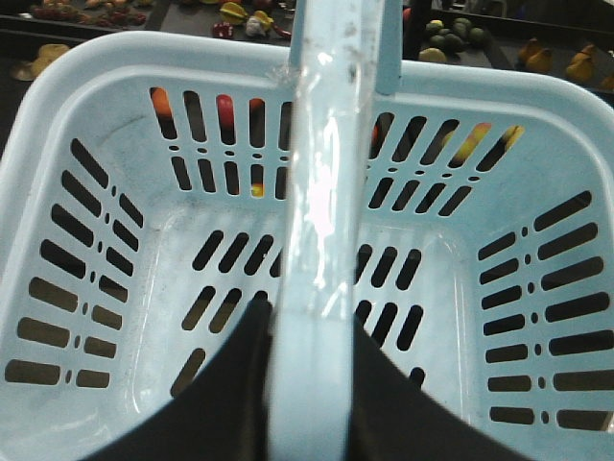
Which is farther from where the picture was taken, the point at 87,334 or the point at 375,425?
the point at 87,334

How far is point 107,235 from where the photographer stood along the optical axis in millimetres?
278

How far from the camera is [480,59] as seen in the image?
1.651m

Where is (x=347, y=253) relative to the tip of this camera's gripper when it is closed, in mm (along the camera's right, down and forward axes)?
(10, -22, -30)

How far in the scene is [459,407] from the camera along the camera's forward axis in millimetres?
300

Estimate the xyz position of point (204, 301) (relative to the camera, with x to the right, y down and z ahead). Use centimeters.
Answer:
(-6.3, 6.2, 32.8)

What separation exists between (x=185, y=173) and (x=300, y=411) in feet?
0.856

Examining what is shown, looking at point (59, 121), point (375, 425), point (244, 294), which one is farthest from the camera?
point (244, 294)

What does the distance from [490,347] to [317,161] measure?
0.829ft

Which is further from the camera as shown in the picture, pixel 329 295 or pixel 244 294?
pixel 244 294

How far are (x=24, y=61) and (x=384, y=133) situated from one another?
1229 millimetres

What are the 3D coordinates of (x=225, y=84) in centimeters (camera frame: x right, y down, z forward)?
(-3.3, -6.0, 22.6)

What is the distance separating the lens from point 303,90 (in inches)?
3.96

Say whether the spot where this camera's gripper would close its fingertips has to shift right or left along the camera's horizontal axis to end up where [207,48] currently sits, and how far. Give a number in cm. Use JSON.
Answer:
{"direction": "left", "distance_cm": 4.0}

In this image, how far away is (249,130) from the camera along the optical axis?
0.275 metres

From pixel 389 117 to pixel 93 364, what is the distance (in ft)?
0.689

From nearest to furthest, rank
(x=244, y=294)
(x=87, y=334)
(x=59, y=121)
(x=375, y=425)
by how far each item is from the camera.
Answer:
(x=375, y=425) → (x=59, y=121) → (x=87, y=334) → (x=244, y=294)

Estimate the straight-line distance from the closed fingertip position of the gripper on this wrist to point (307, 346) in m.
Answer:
0.040

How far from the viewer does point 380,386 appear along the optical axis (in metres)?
0.079

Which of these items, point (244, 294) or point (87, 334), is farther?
point (244, 294)

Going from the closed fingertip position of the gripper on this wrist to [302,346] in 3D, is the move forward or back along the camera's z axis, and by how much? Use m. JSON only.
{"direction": "back", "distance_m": 0.039}

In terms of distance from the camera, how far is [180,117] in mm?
256

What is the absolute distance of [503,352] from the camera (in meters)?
0.289

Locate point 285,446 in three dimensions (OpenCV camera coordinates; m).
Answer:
(-0.002, 0.038, 0.077)

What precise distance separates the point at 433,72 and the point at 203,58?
10.5 centimetres

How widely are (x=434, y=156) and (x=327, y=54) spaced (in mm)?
198

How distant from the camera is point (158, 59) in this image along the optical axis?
21.8cm
